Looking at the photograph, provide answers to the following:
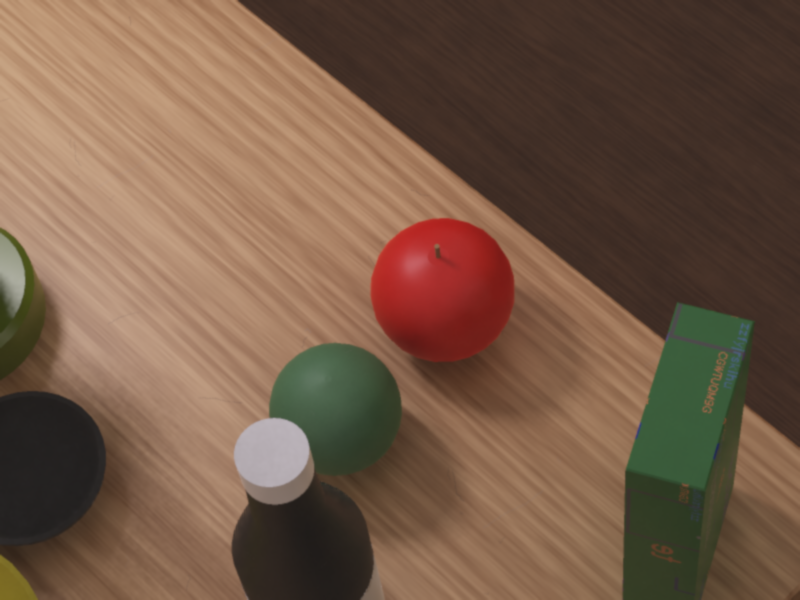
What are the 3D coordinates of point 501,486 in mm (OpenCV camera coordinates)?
(51, 94, 1091)

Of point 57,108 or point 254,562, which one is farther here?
point 57,108

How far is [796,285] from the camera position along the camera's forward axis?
6.028ft

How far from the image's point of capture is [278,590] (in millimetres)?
915

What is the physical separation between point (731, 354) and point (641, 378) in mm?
194

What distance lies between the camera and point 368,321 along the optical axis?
114.3 centimetres

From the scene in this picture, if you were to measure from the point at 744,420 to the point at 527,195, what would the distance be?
0.822m

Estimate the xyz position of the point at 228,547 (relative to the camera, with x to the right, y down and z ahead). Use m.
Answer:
(-0.086, 0.125, 1.087)

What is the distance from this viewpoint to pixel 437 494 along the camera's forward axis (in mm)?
1092

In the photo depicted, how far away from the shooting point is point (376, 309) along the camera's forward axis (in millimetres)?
1099

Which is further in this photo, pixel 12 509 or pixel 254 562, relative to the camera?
pixel 12 509

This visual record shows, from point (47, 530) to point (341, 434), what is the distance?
0.162 metres

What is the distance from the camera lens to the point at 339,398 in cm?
105.0

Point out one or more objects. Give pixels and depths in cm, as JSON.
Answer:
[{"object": "bottle", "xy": [297, 524], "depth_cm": 88.1}]

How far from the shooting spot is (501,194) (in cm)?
190.6

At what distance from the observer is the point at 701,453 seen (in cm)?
90.1

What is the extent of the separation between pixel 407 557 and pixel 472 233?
16.6cm

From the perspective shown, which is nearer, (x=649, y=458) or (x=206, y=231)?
(x=649, y=458)
